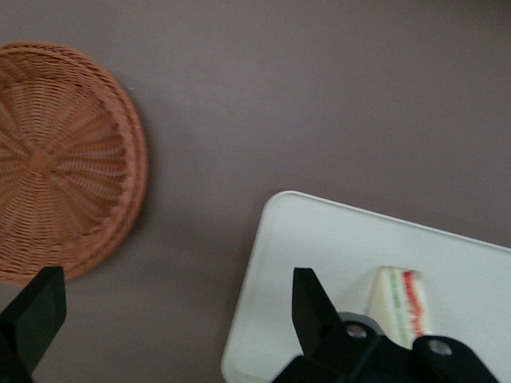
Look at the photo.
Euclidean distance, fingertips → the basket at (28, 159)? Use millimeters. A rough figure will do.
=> Close to 415 millimeters.
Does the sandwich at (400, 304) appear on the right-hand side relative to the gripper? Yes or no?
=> yes
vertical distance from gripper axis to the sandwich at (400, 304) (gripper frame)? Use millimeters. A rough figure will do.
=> 182 millimeters down.
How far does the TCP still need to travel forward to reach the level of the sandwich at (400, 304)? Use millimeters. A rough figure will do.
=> Roughly 270 millimeters.
